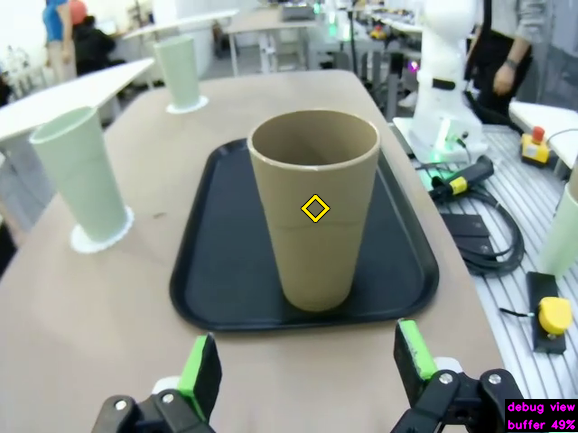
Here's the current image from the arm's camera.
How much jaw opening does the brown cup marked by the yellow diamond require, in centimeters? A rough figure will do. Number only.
7
